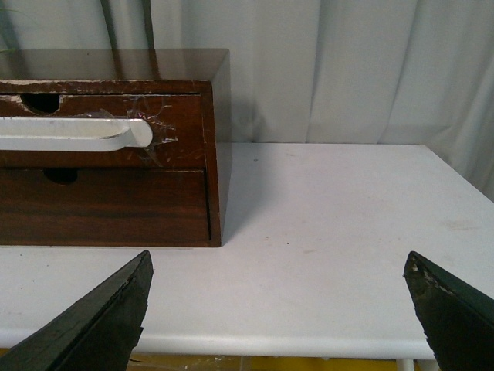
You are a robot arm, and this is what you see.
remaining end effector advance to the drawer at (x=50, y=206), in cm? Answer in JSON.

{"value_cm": 22.5}

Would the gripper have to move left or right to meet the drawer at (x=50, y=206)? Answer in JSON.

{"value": "left"}

